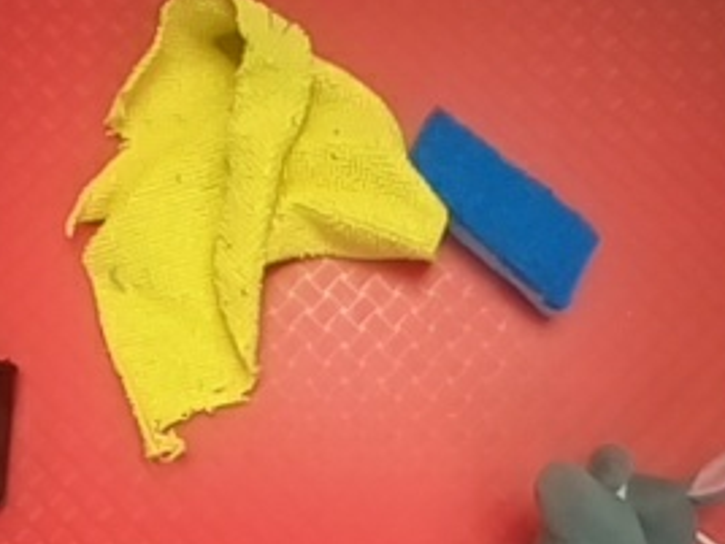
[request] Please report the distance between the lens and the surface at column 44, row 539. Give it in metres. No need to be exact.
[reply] About 0.27m
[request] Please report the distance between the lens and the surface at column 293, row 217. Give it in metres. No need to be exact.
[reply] About 0.29m
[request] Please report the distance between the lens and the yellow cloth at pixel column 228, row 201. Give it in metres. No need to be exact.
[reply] About 0.28m
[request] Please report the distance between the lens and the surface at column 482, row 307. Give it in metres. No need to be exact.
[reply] About 0.30m
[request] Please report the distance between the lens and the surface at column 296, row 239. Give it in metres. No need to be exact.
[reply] About 0.29m
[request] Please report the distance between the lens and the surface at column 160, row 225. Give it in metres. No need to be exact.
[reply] About 0.29m
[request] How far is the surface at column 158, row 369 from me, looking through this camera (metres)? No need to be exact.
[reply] About 0.28m
